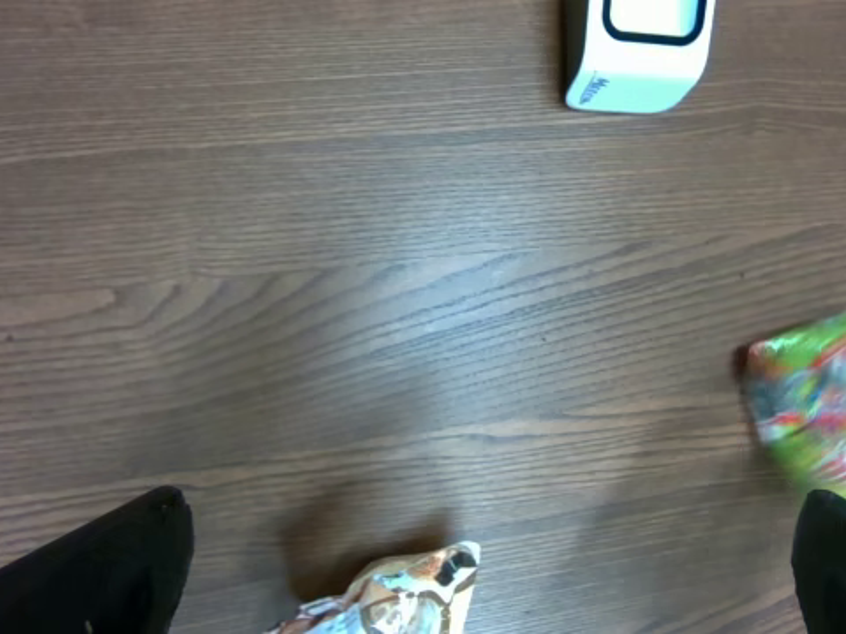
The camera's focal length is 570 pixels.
Which vertical edge of the frame is the closest one to the white scanner at x=640, y=55, left or right?
right

Is a right pan the correct fix for the white scanner at x=640, y=55 being off-centre?
yes

